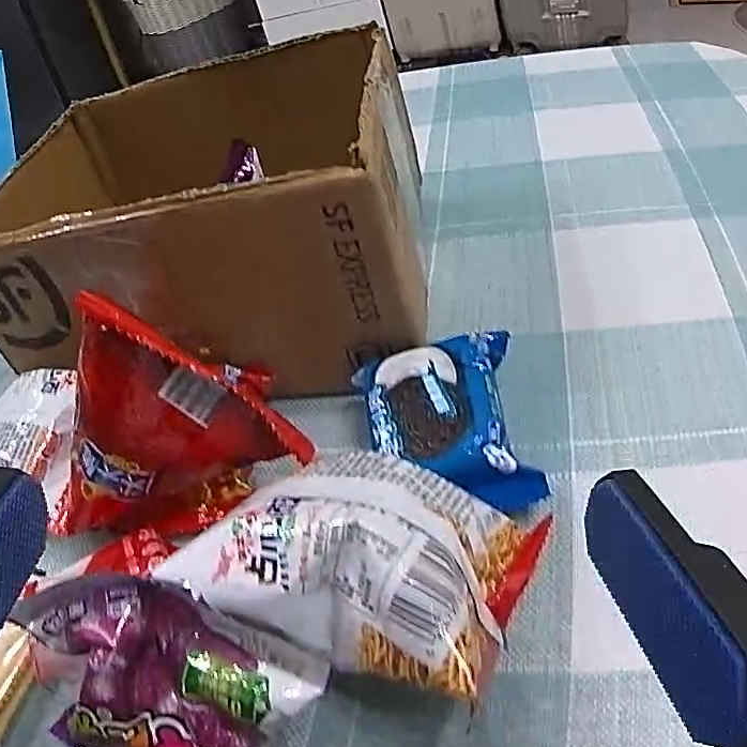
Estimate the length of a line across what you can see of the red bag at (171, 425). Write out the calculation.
Actual span: about 7.6 cm
Endpoints: (77, 414), (311, 443)
Apparent span = sqrt((311 - 77)^2 + (443 - 414)^2) = 236 px
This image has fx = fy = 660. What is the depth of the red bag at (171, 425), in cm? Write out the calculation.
Distance from the camera = focal length * actual span / apparent span = 660 * 7.6 / 236 = 21.3 cm
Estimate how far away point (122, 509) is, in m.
0.207
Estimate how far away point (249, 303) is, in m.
0.248
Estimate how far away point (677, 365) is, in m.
0.235
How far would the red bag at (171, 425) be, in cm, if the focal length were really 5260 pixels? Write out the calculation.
Distance from the camera = focal length * actual span / apparent span = 5260 * 7.6 / 236 = 169.4 cm
